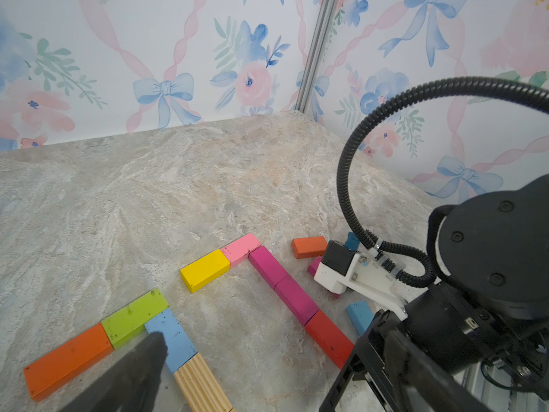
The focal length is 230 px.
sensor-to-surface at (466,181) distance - 22.8 inches.
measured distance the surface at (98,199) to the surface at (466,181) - 31.1 inches.
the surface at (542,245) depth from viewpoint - 4.3 inches.
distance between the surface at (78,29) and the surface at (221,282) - 18.3 inches.
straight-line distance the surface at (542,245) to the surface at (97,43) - 24.2 inches.
